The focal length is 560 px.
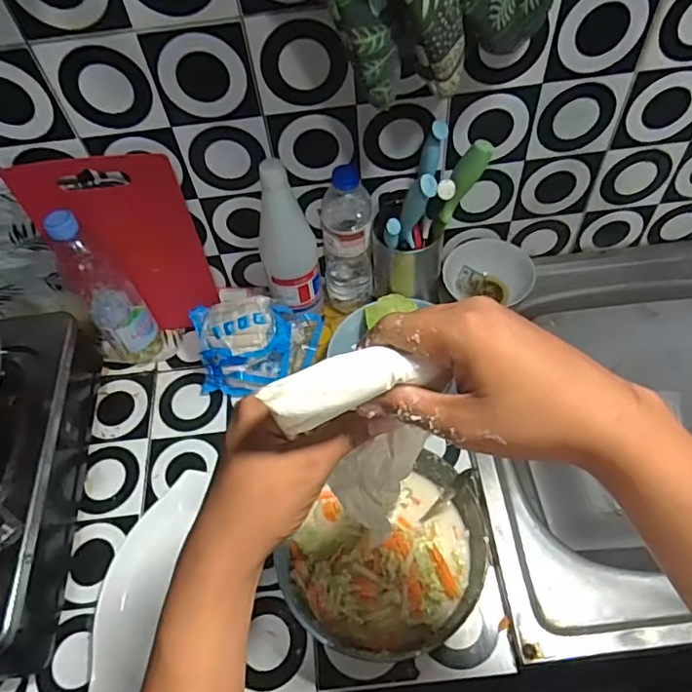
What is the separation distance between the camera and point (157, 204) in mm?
664

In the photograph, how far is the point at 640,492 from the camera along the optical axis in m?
0.256

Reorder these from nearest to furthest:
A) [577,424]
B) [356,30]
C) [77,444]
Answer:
[577,424] < [356,30] < [77,444]

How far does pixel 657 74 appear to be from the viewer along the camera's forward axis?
0.597 metres

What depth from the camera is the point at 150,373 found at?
78.2cm

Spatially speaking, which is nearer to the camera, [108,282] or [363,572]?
[363,572]

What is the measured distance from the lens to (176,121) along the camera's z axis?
0.599m

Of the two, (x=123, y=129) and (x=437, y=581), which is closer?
(x=437, y=581)

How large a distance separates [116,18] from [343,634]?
0.610 metres

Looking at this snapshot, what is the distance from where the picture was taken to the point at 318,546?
0.572 m

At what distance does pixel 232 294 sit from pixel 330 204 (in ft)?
0.711

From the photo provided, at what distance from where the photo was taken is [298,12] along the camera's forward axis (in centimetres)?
51.7

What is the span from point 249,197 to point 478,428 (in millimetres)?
517

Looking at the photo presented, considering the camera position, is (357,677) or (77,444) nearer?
(357,677)

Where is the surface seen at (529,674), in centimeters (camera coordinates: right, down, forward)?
(38.4, 68.7, 116.0)

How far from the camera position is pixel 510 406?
0.261 m

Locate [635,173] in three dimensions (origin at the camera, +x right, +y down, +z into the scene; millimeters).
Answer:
(373, -221, 714)

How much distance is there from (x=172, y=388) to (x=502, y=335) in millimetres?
597

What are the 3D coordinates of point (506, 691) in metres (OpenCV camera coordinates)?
(0.337, 0.727, 1.170)

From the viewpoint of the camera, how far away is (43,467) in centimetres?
59.5

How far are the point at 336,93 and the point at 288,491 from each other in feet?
1.463

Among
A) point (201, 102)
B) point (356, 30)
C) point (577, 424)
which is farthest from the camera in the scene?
point (201, 102)

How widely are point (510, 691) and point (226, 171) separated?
3.859 ft
